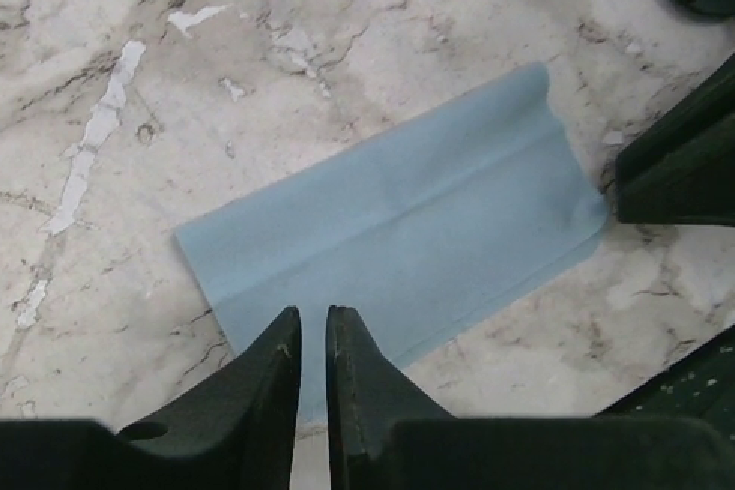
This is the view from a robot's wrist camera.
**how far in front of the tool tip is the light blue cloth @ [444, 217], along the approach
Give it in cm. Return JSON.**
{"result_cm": 5.2}

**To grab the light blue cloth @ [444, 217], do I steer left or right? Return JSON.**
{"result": "right"}

